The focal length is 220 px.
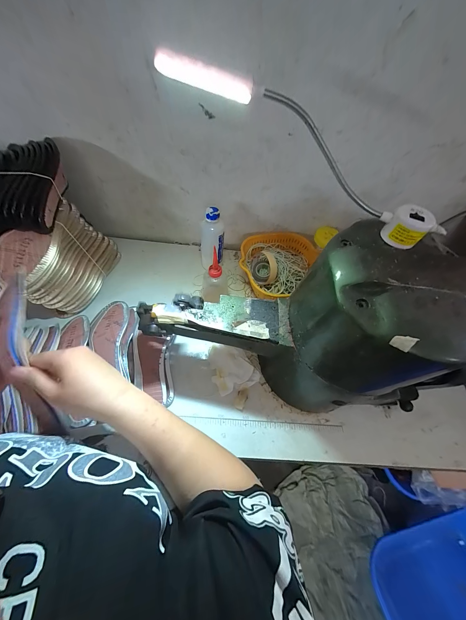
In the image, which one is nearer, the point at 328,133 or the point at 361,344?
the point at 361,344

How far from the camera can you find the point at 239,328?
35.1cm

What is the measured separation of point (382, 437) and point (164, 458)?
443mm

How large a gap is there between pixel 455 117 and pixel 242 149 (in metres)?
0.364

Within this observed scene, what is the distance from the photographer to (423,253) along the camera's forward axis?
0.263 meters

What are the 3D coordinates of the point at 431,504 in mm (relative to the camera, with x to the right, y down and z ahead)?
(779, 767, 910)

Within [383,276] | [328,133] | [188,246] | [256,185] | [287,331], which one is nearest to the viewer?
[383,276]

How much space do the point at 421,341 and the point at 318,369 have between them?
132 mm

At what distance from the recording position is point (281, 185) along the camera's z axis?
523mm

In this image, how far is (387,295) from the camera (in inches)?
9.23

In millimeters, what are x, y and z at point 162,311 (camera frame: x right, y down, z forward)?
(-110, 2, 351)

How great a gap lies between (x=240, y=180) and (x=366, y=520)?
1.388m

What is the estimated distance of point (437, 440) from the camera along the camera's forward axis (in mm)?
475

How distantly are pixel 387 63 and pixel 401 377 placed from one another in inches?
17.77

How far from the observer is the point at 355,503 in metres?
1.005

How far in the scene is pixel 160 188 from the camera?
0.533 metres

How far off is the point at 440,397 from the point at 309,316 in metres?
0.456

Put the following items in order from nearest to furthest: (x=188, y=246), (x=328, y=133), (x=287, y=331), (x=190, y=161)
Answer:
(x=287, y=331), (x=328, y=133), (x=190, y=161), (x=188, y=246)

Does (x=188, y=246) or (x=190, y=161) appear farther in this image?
(x=188, y=246)

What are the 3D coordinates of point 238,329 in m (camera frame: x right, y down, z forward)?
(0.008, 0.030, 0.350)

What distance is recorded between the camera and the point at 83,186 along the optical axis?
52.9cm

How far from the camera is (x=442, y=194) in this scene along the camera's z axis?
1.686 feet

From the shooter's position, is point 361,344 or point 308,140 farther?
point 308,140
